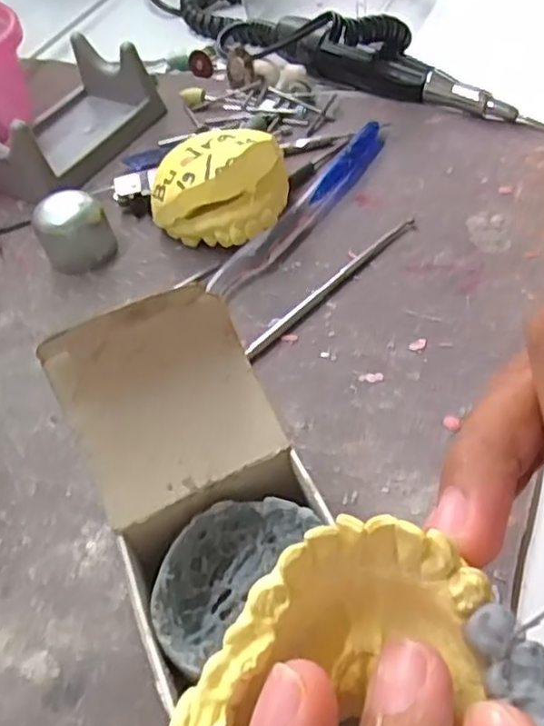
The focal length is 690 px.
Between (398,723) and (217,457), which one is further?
(217,457)

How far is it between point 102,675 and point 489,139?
295 mm

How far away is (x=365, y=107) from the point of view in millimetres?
379

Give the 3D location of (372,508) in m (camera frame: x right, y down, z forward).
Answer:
(0.034, 0.048, 0.228)

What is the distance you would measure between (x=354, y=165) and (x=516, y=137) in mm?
89

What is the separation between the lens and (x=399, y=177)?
33.4 cm

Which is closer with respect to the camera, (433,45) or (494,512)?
(494,512)

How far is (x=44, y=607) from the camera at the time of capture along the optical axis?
0.225 metres

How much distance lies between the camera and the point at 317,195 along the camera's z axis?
0.321 m

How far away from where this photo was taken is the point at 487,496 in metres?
0.122

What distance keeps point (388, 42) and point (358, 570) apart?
332 millimetres

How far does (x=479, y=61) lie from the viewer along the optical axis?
2.450 ft

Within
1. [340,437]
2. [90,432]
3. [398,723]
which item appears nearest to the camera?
[398,723]

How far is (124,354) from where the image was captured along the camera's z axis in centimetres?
20.3

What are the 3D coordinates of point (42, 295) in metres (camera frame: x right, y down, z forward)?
(-0.100, -0.030, 0.317)

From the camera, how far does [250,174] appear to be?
29.4 cm

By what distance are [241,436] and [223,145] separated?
0.153 m

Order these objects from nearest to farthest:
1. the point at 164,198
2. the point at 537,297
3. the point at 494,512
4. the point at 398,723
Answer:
the point at 398,723, the point at 494,512, the point at 537,297, the point at 164,198

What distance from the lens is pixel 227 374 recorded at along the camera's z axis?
0.209 meters

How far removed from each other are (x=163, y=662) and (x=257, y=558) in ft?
0.142

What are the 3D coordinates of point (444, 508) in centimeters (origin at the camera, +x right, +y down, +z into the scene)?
(3.2, 2.6, 12.4)

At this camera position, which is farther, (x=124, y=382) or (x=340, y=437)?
(x=340, y=437)

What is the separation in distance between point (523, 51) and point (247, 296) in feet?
2.010
